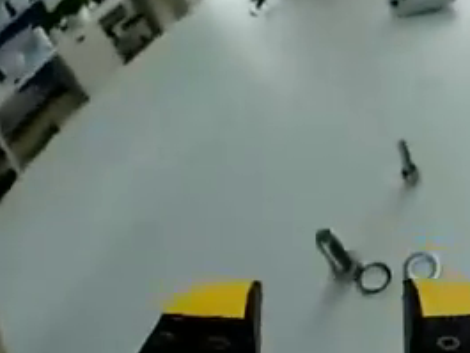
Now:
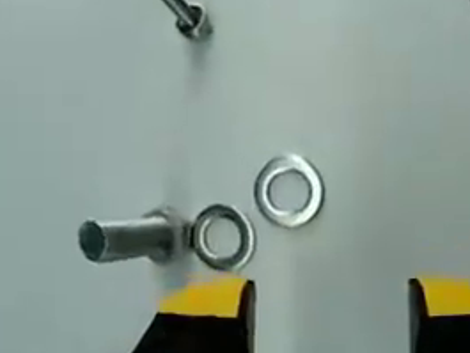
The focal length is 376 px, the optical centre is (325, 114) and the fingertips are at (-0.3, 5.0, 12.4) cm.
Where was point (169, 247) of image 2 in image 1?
[345, 270]
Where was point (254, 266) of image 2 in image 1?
[385, 299]
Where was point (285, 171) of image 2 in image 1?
[426, 260]
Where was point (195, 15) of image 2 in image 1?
[412, 169]
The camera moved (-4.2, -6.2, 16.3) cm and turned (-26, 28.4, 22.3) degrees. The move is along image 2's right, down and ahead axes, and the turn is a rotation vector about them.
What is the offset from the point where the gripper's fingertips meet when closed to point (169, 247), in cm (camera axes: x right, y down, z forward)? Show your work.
Same point in image 1: (345, 270)
Lens distortion: significant, but it mostly cancels in the depth
Without the rotation = (345, 270) rotated by (26, -28.4, -22.3) degrees = (181, 115)
Parallax in y = 115 - 247 = -132 px
Pixels from centre = 115 - 114 = 1 px
Depth = (focal length · move down - pixels from centre · move ahead) / parallax = (376 · (-6.2) - 1 · 16.3) / (-132) = (-2331.2 - 16.3) / (-132) = -2347.5 / (-132) = 17.8 cm
Right of the camera ≈ -8.2 cm
Down from the camera ≈ 7.0 cm
Offset = (right, down, depth) - fingertips = (-8.2, 7.0, 17.8) - (-0.3, 5.0, 12.4) = (-7.9, 2.0, 5.4) cm
If I closed now, would that point be between the fingertips? no
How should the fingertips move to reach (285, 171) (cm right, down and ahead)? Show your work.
Same point in image 1: (426, 260)
Lens distortion: too large to triangulate
Depth ≈ 19.2 cm
Right of the camera = (x - centre x) · depth / focal length = (285 - 325) · 19.2 / 376 = -2.0 cm
Down from the camera = (y - centre y) · depth / focal length = (171 - 114) · 19.2 / 376 = 2.9 cm
Offset = (right, down, depth) - fingertips = (-2.0, 2.9, 19.2) - (-0.3, 5.0, 12.4) = (-1.7, -2.1, 6.8) cm
If I closed now, would that point be between the fingertips? no
